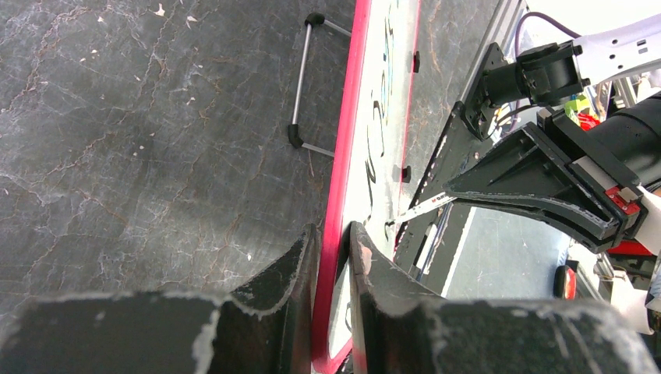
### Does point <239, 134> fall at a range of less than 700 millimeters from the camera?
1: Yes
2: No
1

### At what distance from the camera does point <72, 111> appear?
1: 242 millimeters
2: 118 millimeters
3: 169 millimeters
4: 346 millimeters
1

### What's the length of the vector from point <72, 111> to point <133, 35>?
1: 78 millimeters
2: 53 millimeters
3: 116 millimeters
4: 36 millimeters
1

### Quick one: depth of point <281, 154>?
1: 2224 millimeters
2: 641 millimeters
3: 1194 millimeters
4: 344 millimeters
4

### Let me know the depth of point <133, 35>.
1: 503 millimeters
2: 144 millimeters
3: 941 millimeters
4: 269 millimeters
4

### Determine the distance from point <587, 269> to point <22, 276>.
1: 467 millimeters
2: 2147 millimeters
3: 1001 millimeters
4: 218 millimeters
3

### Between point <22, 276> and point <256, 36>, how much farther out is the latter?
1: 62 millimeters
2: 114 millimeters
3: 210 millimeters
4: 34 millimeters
2

